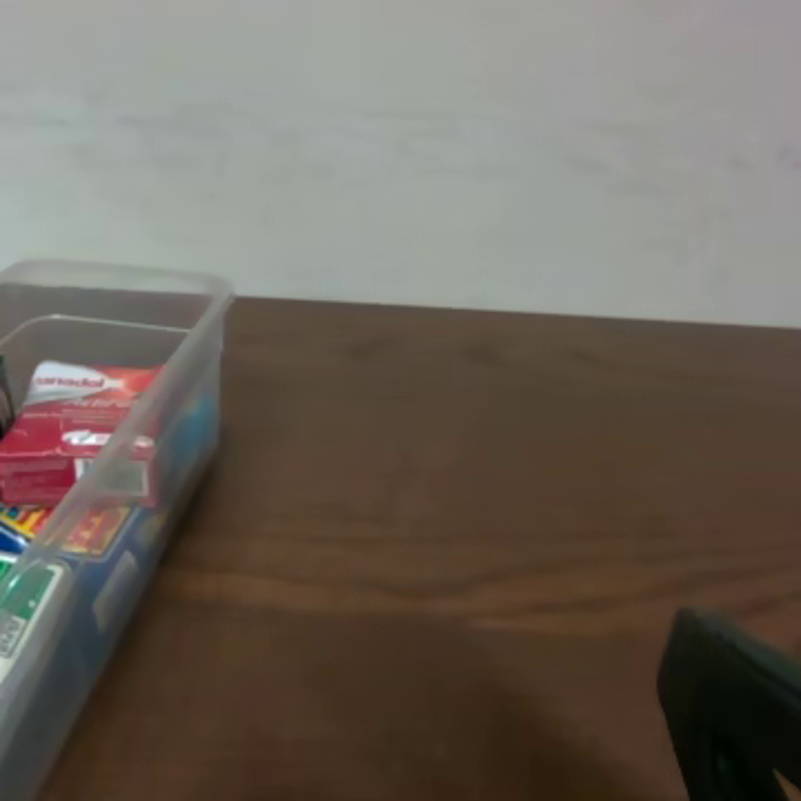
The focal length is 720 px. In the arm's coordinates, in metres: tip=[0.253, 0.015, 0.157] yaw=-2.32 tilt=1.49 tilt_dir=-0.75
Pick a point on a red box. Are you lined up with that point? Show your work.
Red box: pixel (78, 401)
Going straight down, the gripper lands: below the picture
Gap right in the picture ≈ -0.108 m
Gap up in the picture ≈ 0.230 m
Picture right, in the arm's axes = (cos(yaw), sin(yaw)) = (cos(-2.32), sin(-2.32)) = (-0.681, -0.732)
Picture up, in the arm's axes = (-sin(yaw), cos(yaw)) = (0.732, -0.681)
Move = gap right × picture right + gap up × picture up = -0.108 × (-0.681, -0.732) + 0.230 × (0.732, -0.681) = (0.242, -0.078) m
Goal = tip + move = (0.253, 0.015) + (0.242, -0.078) = (0.495, -0.063) m
Length of the move = √(0.242² + (-0.078)²) = 0.254 m
Lined up (within 0.02 m)? 0.254 ≥ 0.02, so no
